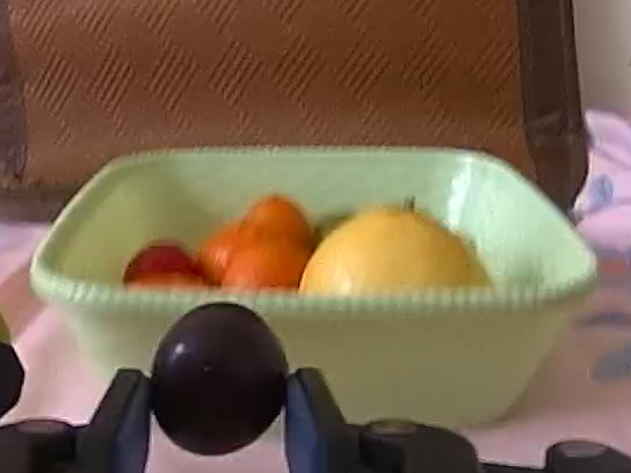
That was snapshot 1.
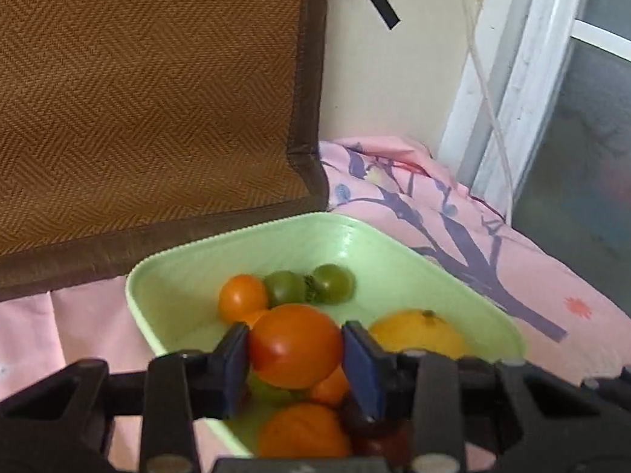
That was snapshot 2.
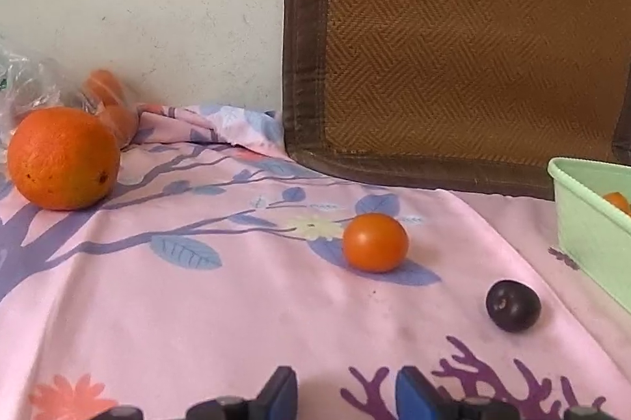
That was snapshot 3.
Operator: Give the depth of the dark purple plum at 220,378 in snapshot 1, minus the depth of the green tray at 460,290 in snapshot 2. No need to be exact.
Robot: -5 inches.
